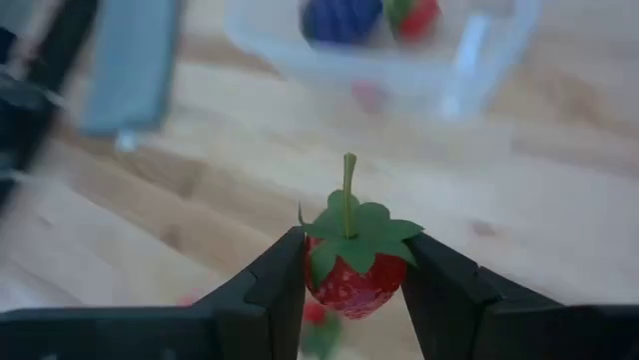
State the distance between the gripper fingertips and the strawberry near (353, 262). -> 2.2cm
